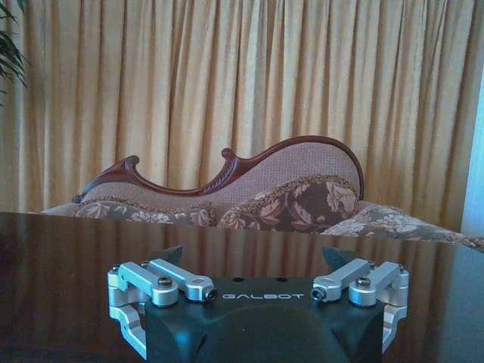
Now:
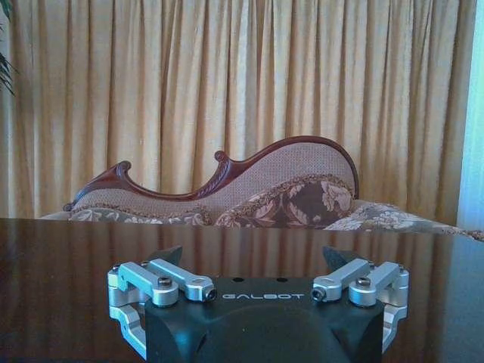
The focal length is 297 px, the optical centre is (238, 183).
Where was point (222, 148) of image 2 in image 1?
[229, 145]
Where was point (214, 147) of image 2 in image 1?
[221, 144]
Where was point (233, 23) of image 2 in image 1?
[244, 19]
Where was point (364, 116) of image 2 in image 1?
[373, 116]
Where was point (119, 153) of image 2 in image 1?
[127, 147]
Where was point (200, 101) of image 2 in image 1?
[208, 98]
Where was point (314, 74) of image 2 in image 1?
[324, 73]
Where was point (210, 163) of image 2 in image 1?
[217, 160]
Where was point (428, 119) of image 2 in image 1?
[437, 122]
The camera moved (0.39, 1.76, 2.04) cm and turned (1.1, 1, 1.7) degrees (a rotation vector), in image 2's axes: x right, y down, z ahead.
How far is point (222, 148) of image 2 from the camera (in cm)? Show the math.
In image 1: (229, 145)
Lens distortion: small
With the camera's turn undone = (229, 145) rotated by (-1.1, -1, -1.7) degrees = (223, 151)
Disparity in y = 151 - 148 = 3 px, too small to triangulate
Depth by eye ~ 220.9 cm
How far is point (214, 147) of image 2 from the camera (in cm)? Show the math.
In image 1: (221, 144)
Lens distortion: small
With the camera's turn undone = (221, 144) rotated by (-1.1, -1, -1.7) degrees = (215, 150)
Disparity in y = 150 - 147 = 3 px, too small to triangulate
Depth by eye ~ 221.3 cm
